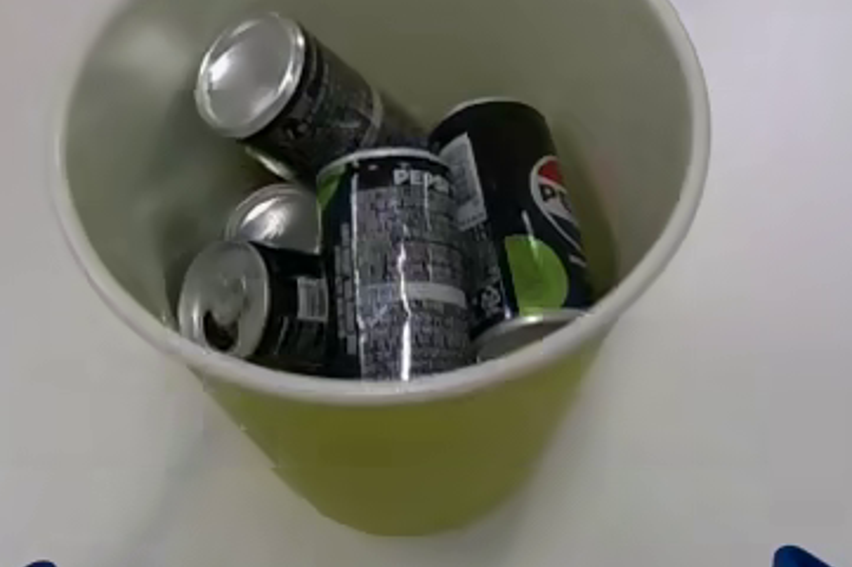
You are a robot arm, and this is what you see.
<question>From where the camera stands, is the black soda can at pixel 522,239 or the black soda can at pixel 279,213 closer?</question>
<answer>Should be the black soda can at pixel 522,239.</answer>
